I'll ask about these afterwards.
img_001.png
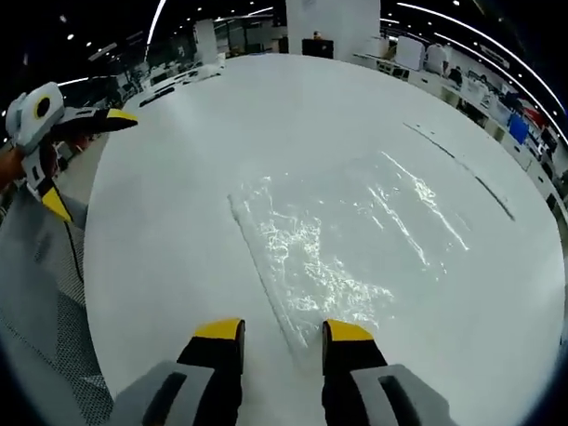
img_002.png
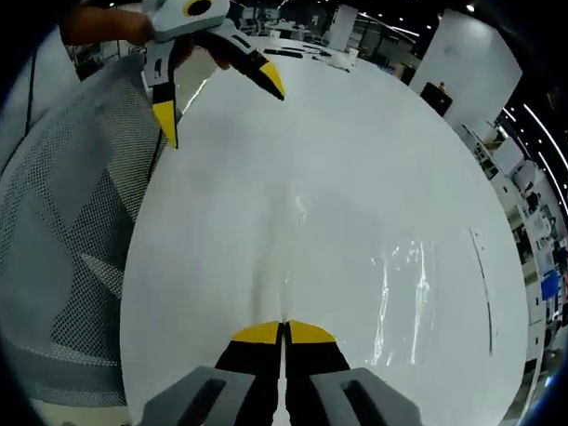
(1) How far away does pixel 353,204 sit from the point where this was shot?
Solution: 23.9 centimetres
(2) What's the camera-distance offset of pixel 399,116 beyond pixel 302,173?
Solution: 23.7 centimetres
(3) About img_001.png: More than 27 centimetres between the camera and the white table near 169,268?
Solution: no
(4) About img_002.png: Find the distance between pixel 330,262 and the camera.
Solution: 19.1 centimetres
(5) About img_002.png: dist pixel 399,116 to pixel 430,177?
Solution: 27.2 centimetres
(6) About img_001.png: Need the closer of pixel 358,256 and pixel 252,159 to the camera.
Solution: pixel 358,256
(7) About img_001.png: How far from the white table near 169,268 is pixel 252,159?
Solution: 15.6 centimetres
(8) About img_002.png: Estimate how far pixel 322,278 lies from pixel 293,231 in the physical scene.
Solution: 5.6 centimetres
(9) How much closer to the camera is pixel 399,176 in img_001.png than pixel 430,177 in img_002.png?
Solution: 12.5 centimetres
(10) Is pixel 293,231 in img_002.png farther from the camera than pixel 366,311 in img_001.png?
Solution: yes
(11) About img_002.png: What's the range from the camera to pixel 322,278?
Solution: 18.1 centimetres
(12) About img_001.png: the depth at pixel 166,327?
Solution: 11.5 centimetres
